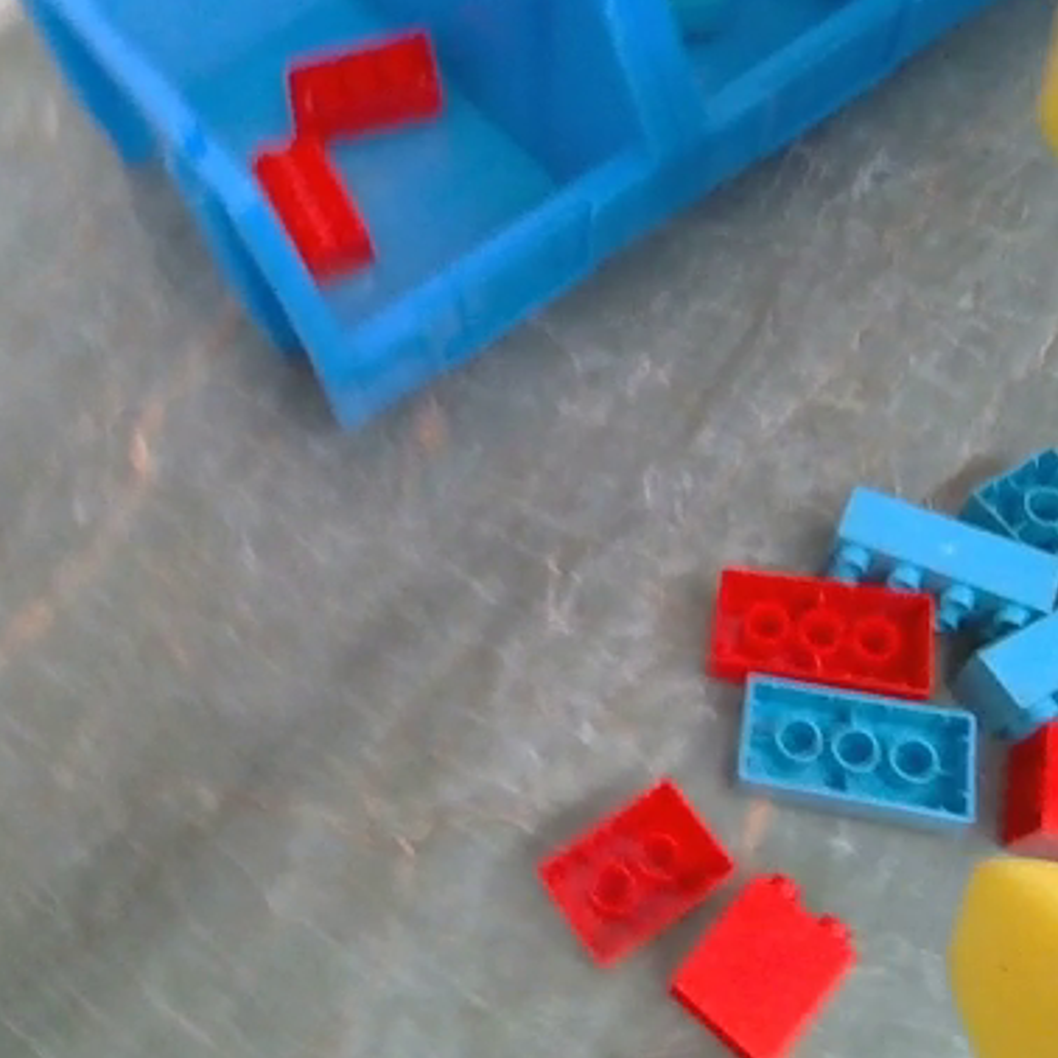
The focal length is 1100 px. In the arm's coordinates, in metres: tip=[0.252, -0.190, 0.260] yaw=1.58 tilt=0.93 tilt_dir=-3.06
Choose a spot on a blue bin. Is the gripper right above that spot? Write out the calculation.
Blue bin: at (471, 303)
Going straight down, the gripper lands at: (513, 1022)
Offset right in the image ≈ -0.002 m
Offset up in the image ≈ 0.225 m
Image right, in the arm's axes = (cos(yaw), sin(yaw)) = (cos(1.58), sin(1.58)) = (-0.009, 1.000)
Image up, in the arm's axes = (-sin(yaw), cos(yaw)) = (-1.000, -0.009)
Move = offset right × image right + offset up × image up = -0.002 × (-0.009, 1.000) + 0.225 × (-1.000, -0.009) = (-0.225, -0.004) m
New position = tip + move = (0.252, -0.190) + (-0.225, -0.004) = (0.027, -0.194) m
Length of the move = √((-0.225)² + (-0.004)²) = 0.225 m
Lined up (within 0.02 m)? 0.225 ≥ 0.02, so no
